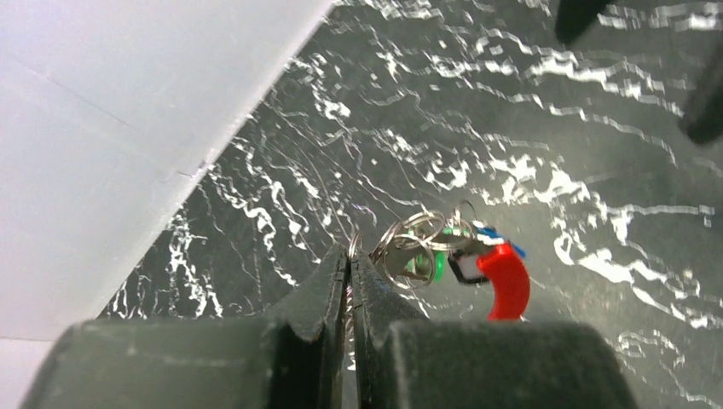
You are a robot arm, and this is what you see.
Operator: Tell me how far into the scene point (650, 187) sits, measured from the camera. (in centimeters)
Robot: 24.9 cm
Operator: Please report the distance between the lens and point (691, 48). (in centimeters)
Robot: 26.7 cm
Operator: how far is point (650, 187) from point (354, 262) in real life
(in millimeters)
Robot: 243 mm
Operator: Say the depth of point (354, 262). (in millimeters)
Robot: 119 mm
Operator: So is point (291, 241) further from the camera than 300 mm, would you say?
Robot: yes
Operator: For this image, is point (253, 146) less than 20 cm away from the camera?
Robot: no
